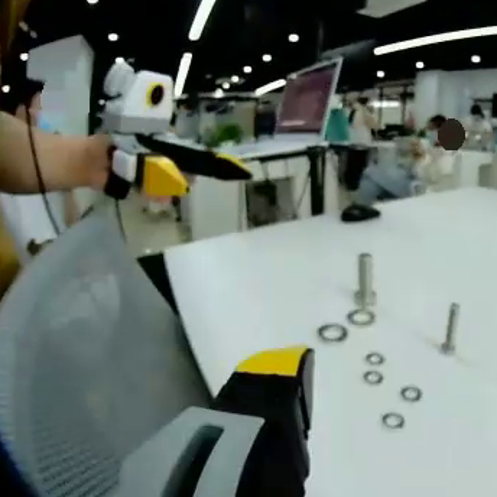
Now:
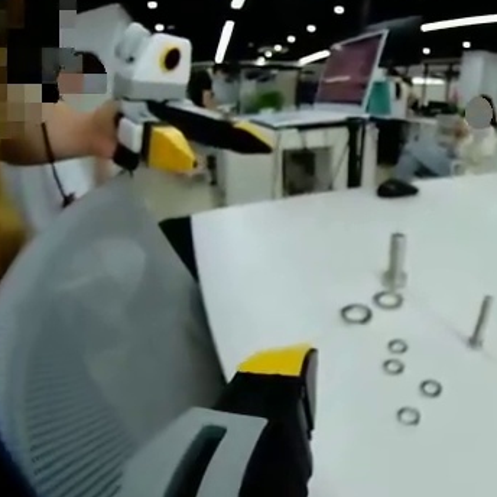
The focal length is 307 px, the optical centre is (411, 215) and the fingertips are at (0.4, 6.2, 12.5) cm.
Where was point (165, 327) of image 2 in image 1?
[150, 358]
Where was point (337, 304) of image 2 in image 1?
[313, 324]
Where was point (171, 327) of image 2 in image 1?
[155, 358]
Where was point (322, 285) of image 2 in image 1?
[296, 308]
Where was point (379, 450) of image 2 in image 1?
[366, 453]
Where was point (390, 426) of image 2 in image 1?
[376, 431]
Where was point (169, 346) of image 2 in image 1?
[154, 376]
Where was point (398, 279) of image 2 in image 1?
[368, 297]
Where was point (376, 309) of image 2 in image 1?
[350, 327]
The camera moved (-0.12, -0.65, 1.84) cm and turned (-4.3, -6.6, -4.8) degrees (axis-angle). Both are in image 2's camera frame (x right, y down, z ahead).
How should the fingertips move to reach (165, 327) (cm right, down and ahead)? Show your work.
Same point in image 1: (150, 358)
Lens distortion: too large to triangulate
Depth by eye: about 20.8 cm
Right of the camera: about -23.6 cm
Down from the camera: about 10.7 cm
Offset = (right, down, depth) - fingertips = (-23.6, 10.7, 20.8) - (0.4, 6.2, 12.5) = (-24.0, 4.5, 8.3) cm
Between the fingers? no
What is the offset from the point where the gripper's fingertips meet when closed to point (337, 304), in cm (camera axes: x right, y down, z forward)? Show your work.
Same point in image 1: (313, 324)
Lens distortion: too large to triangulate
Depth by eye: about 32.6 cm
Right of the camera: about -8.3 cm
Down from the camera: about 9.9 cm
Offset = (right, down, depth) - fingertips = (-8.3, 9.9, 32.6) - (0.4, 6.2, 12.5) = (-8.7, 3.7, 20.1) cm
Between the fingers? no
